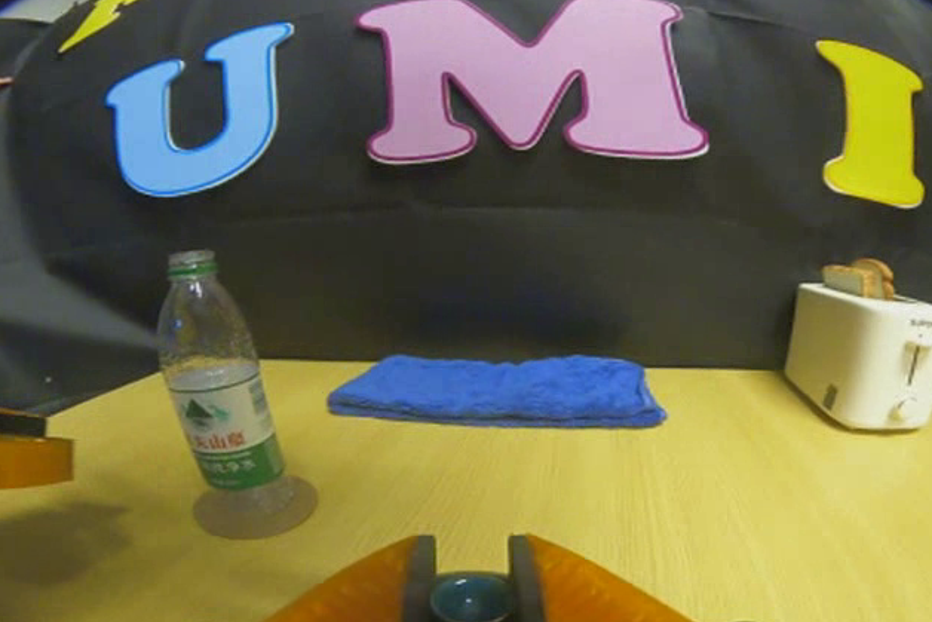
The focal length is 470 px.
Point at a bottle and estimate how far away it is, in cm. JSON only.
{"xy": [251, 503], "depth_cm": 31.5}
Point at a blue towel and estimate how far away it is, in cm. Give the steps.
Pixel: (561, 392)
Edge pixels: (337, 390), (649, 392)
Size in pixels = √((649 - 337)² + (392 - 390)²) = 312 px
Actual size ≈ 35.7 cm
Distance = focal length · actual size / size in pixels = 470 · 35.7 / 312 = 53.8 cm
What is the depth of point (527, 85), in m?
0.452
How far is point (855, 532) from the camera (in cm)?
24.0
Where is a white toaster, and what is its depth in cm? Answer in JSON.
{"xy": [864, 367], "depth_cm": 35.6}
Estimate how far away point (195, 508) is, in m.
0.327
